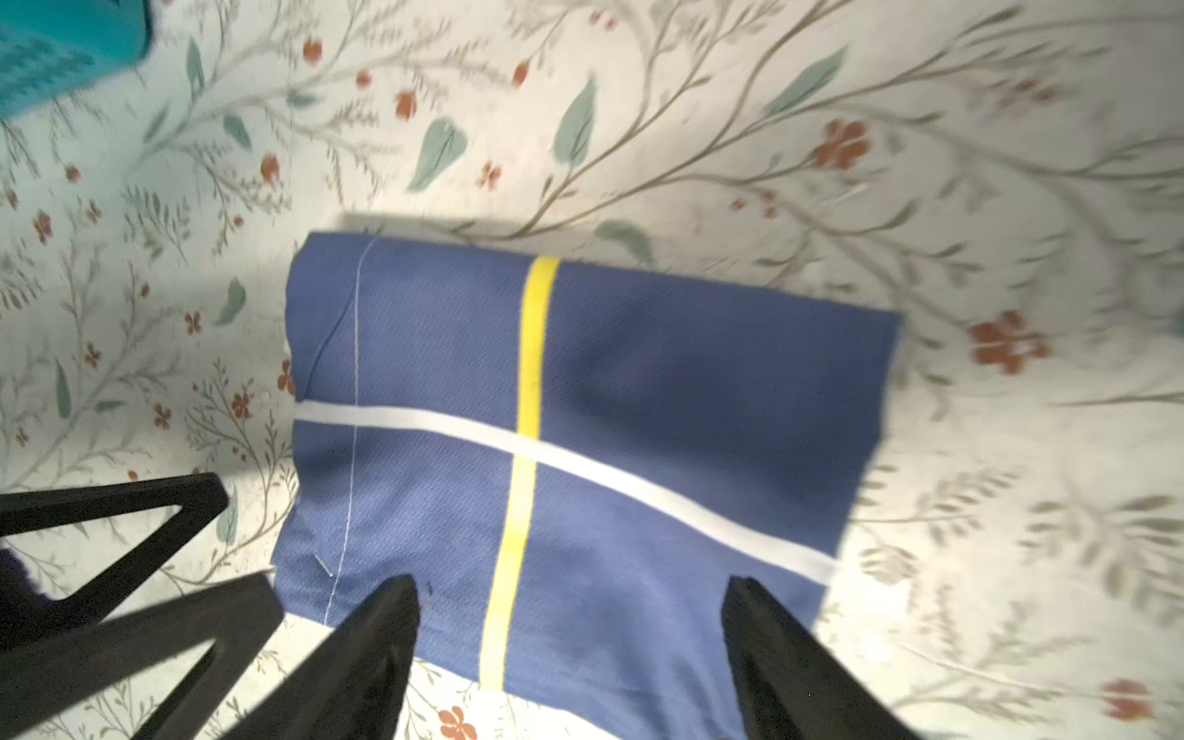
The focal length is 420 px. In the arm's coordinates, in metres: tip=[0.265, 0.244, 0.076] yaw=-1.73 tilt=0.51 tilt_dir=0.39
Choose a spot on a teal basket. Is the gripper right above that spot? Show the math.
Teal basket: pixel (105, 29)
Spot straight below the gripper: (623, 508)
Gap right in the image ≈ -0.252 m
Gap up in the image ≈ 0.195 m
Image right, in the arm's axes = (cos(yaw), sin(yaw)) = (cos(-1.73), sin(-1.73)) = (-0.159, -0.987)
Image up, in the arm's axes = (-sin(yaw), cos(yaw)) = (0.987, -0.159)
Move = gap right × image right + gap up × image up = -0.252 × (-0.159, -0.987) + 0.195 × (0.987, -0.159) = (0.233, 0.218) m
Target = tip + move = (0.265, 0.244) + (0.233, 0.218) = (0.498, 0.462) m
Length of the move = √(0.233² + 0.218²) = 0.319 m
Lined up (within 0.02 m)? 0.319 ≥ 0.02, so no
